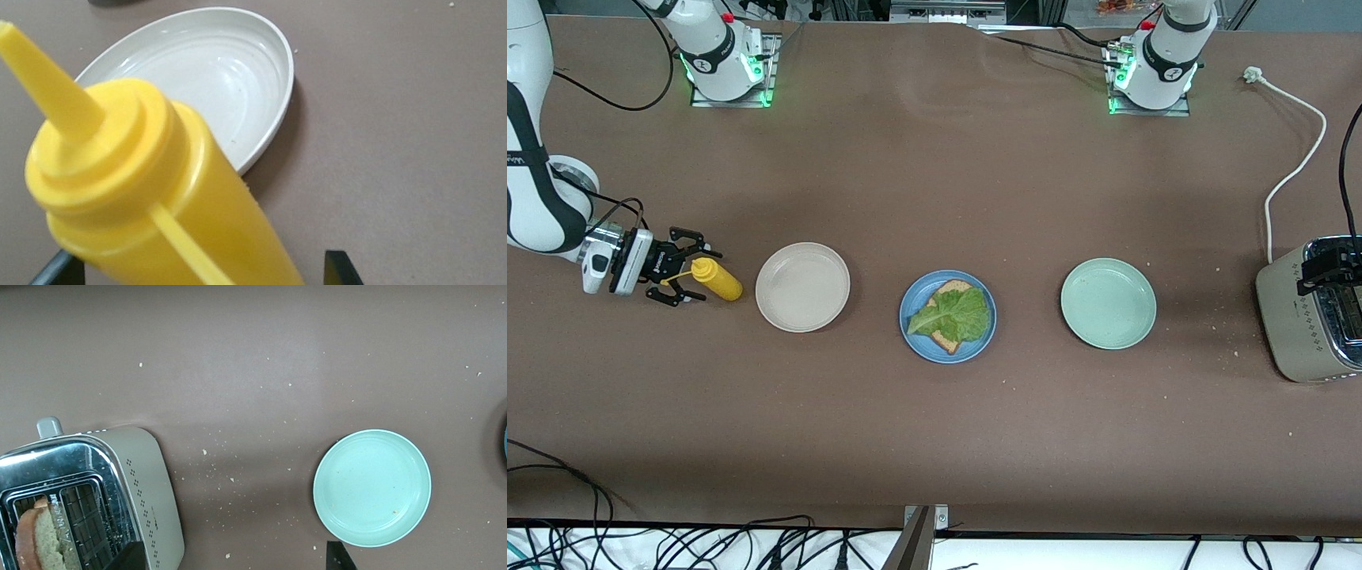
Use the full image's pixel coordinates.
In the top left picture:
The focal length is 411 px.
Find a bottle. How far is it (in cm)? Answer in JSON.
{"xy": [176, 215], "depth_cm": 8.9}
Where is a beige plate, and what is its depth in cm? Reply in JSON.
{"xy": [201, 77], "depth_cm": 32.9}
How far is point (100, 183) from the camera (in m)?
0.082
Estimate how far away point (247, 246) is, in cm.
11.9
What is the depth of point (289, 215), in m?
0.230
